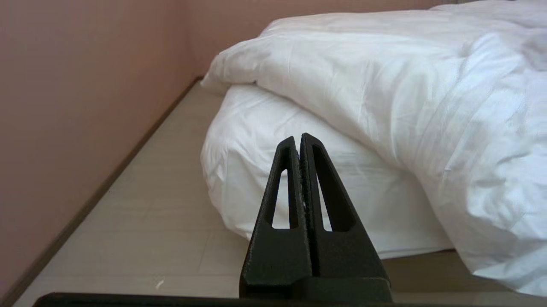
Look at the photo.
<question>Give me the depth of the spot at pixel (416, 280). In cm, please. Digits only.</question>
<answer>83.7</answer>
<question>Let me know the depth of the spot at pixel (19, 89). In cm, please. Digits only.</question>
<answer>92.1</answer>
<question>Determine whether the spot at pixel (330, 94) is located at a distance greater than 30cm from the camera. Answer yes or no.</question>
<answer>yes</answer>
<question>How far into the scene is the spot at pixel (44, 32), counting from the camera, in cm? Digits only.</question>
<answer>102.8</answer>
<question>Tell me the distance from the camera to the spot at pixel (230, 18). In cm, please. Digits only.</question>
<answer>249.9</answer>
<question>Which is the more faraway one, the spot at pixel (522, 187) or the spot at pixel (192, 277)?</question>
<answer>spot at pixel (192, 277)</answer>
